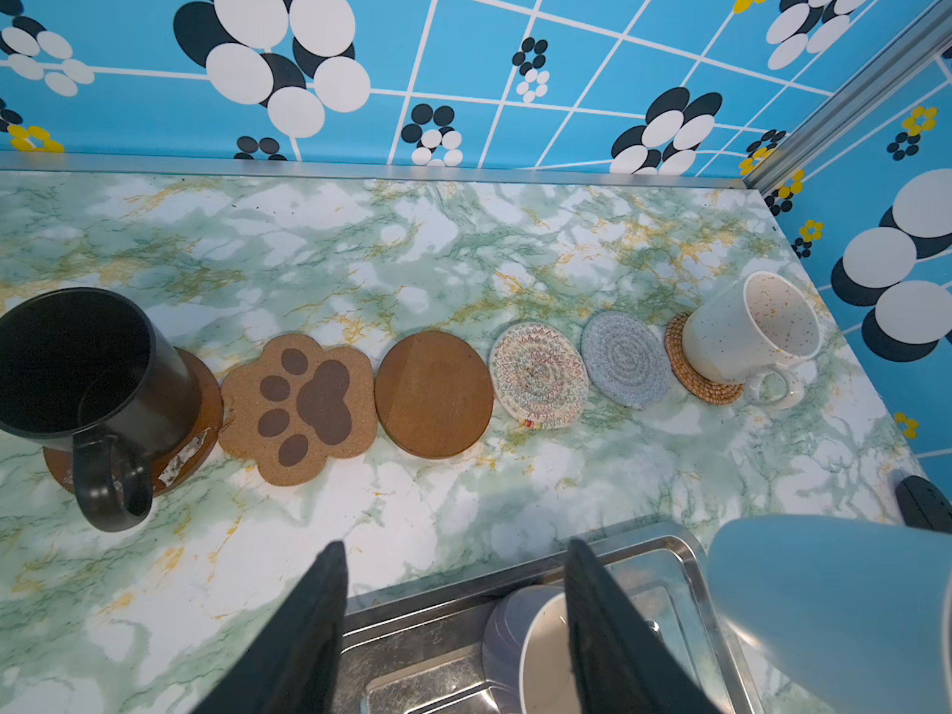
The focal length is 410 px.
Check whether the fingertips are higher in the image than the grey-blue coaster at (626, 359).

No.

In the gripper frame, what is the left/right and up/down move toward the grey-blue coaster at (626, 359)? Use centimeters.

It's 19.2cm to the right and 14.0cm down in the gripper's frame.

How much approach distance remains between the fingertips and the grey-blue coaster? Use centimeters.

That'd be 32.1cm.

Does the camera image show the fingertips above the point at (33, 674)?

Yes.

